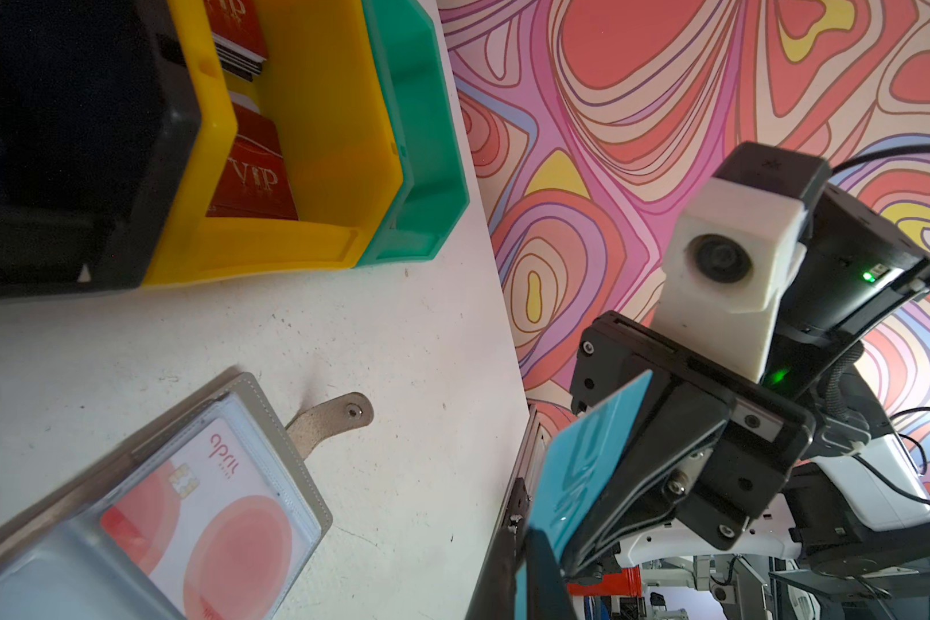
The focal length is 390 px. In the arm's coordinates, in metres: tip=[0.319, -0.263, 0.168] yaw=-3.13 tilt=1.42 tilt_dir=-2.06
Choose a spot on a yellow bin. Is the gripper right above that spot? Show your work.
Yellow bin: pixel (315, 90)
Spot straight below the gripper: (92, 576)
Gap right in the image ≈ -0.028 m (measured parallel to the ground, though from here the point appears right of the landing spot)
Gap up in the image ≈ 0.225 m
Image right, in the arm's axes = (cos(yaw), sin(yaw)) = (cos(-3.13), sin(-3.13)) = (-1.000, -0.012)
Image up, in the arm's axes = (-sin(yaw), cos(yaw)) = (0.012, -1.000)
Move = gap right × image right + gap up × image up = -0.028 × (-1.000, -0.012) + 0.225 × (0.012, -1.000) = (0.031, -0.225) m
Target = tip + move = (0.319, -0.263) + (0.031, -0.225) = (0.350, -0.488) m
Distance to move = √(0.031² + (-0.225)²) = 0.227 m
Lined up (within 0.02 m)? 0.227 ≥ 0.02, so no
